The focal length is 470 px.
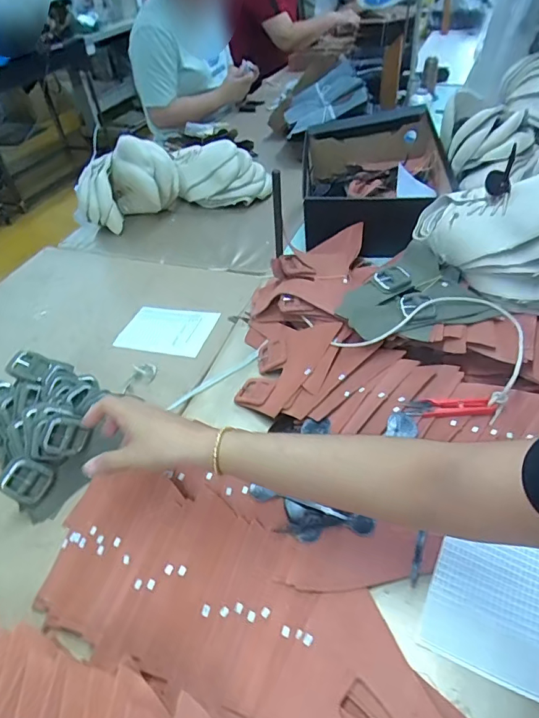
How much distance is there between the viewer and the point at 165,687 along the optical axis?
393 millimetres

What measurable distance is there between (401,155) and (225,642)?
0.910 metres

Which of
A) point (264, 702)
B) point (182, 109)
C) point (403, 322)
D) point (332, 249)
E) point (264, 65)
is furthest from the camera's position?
point (264, 65)

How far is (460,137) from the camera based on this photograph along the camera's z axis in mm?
738

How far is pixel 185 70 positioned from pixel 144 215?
2.255 ft

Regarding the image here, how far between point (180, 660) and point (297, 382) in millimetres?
332

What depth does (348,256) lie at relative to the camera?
2.449 feet

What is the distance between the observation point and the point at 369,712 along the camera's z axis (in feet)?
1.246

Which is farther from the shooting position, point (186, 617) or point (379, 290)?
point (379, 290)

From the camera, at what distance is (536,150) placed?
0.735 metres

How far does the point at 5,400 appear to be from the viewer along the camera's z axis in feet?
1.854

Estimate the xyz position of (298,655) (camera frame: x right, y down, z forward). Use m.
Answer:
(0.025, 0.256, 0.402)

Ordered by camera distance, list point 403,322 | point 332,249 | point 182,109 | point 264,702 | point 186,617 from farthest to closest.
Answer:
point 182,109, point 332,249, point 403,322, point 186,617, point 264,702

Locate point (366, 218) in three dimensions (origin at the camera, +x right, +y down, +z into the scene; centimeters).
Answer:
(16.4, -23.7, 78.5)

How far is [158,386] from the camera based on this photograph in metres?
0.670

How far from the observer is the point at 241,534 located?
1.578 feet

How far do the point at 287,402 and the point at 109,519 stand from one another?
0.249 metres

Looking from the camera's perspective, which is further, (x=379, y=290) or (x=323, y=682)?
(x=379, y=290)

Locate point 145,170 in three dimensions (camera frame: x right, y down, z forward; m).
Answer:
(-0.250, -0.379, 0.939)

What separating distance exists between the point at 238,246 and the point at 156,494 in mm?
642

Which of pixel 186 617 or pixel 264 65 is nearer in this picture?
pixel 186 617

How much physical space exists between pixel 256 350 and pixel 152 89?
1.166 meters

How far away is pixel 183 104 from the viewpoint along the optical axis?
1491mm
